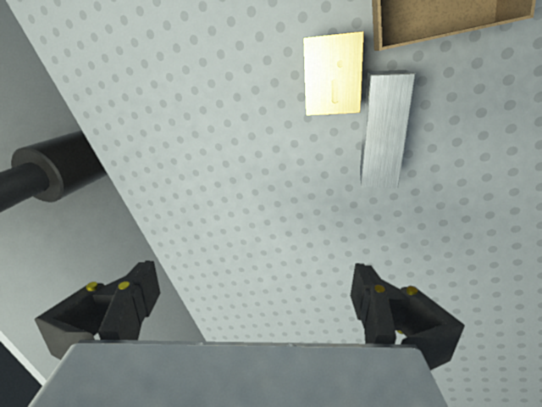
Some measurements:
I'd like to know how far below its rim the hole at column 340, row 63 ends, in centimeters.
Roughly 0.5 cm

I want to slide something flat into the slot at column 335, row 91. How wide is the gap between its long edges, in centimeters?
Roughly 0.6 cm

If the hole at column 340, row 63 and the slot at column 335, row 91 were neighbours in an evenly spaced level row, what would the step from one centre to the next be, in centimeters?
Roughly 2.3 cm

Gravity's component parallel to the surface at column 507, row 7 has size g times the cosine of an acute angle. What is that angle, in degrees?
Roughly 0°

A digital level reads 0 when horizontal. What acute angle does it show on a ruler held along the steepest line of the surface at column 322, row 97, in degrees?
Roughly 0°

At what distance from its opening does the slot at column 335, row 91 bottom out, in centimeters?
Roughly 0.5 cm

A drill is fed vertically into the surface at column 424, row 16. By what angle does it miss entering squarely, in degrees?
Roughly 0°

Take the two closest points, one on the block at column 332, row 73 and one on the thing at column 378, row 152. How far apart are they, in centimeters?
Roughly 0.7 cm

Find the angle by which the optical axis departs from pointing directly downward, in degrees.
Roughly 30°

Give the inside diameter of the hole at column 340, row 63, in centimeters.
Roughly 0.6 cm

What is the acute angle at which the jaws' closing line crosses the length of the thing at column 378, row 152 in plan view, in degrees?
Roughly 86°

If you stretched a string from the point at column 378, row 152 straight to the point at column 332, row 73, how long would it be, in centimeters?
Roughly 8.5 cm

